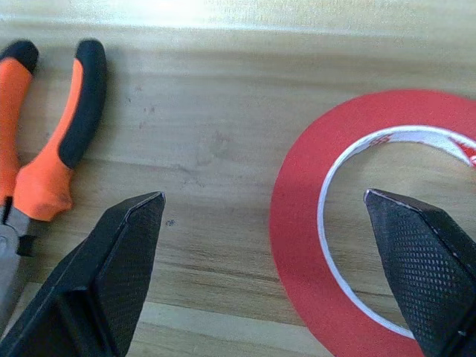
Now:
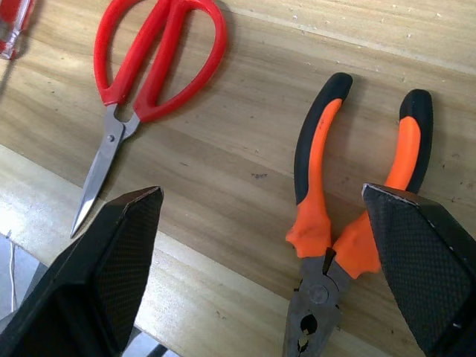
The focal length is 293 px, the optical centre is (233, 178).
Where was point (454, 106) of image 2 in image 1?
[133, 51]
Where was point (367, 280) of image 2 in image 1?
[70, 223]
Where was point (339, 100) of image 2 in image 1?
[12, 59]
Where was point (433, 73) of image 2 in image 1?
[115, 30]
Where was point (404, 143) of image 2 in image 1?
[71, 82]
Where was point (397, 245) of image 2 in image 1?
on the gripper
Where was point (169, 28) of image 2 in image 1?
out of view
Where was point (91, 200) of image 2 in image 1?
out of view
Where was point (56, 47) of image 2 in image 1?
out of view
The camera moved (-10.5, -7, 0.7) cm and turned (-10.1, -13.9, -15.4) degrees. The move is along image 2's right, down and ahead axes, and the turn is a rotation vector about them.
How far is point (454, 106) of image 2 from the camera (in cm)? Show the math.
Match in image 1: (133, 51)
Lens distortion: small
Corrected for the turn = (133, 51) rotated by (10.1, 13.9, 15.4) degrees = (247, -24)
Disparity in x = 247 - 454 = -207 px
Pixels from centre = 247 - 233 = 14 px
Depth = (focal length × move right - pixels from centre × move ahead) / disparity = (293 × (-10.5) - 14 × 0.7) / (-207) = (-3076.5 - 9.8) / (-207) = -3086.3 / (-207) = 14.9 cm
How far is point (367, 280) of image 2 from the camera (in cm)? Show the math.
Match in image 1: (70, 223)
Lens distortion: small
Corrected for the turn = (70, 223) rotated by (10.1, 13.9, 15.4) degrees = (154, 138)
Disparity in x = 154 - 367 = -213 px
Pixels from centre = 154 - 233 = -79 px
Depth = (focal length × move right - pixels from centre × move ahead) / disparity = (293 × (-10.5) - (-79) × 0.7) / (-213) = (-3076.5 - (-55.3)) / (-213) = -3021.2 / (-213) = 14.2 cm
